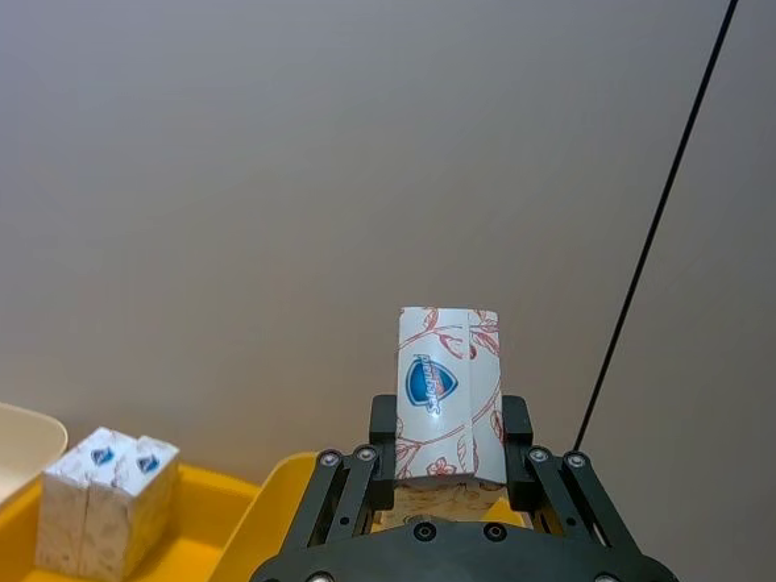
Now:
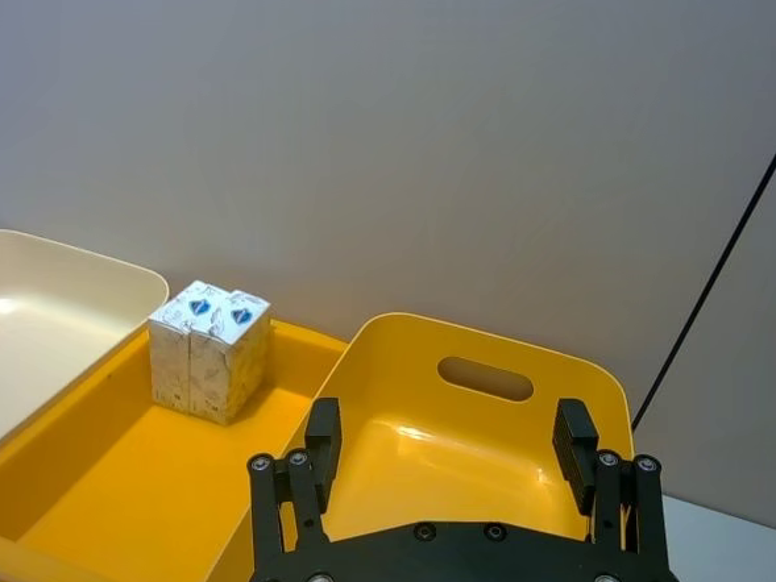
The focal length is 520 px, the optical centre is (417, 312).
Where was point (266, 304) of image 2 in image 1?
[175, 450]
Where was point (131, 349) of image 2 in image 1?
[17, 507]
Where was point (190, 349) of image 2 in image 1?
[88, 503]
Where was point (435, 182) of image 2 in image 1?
[343, 332]
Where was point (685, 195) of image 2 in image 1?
[556, 343]
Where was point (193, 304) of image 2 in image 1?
[95, 454]
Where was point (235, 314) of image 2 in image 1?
[141, 462]
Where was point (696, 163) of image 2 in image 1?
[561, 317]
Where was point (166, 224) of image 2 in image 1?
[73, 370]
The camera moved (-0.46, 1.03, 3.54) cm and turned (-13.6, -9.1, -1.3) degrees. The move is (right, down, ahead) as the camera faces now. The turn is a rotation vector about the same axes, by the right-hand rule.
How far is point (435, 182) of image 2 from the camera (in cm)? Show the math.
Same point in image 1: (343, 332)
Lens distortion: small
Without the rotation = (343, 332) rotated by (13.6, 9.1, 1.3) degrees = (427, 207)
Parallax in y = 207 - 182 = 25 px
Pixels from centre = 207 - 312 = -105 px
Depth = (focal length * move down - pixels from centre * move ahead) / parallax = (520 * 1.03 - (-105) * 3.54) / 25 = (535.6 - (-371.7)) / 25 = 907.3 / 25 = 36.3 cm
